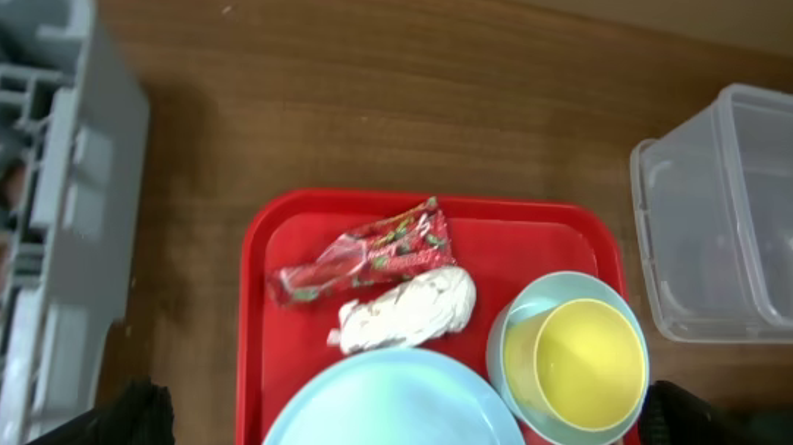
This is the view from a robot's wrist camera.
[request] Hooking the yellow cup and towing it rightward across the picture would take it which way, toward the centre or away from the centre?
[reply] away from the centre
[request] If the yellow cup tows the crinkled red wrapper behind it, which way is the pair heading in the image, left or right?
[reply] right
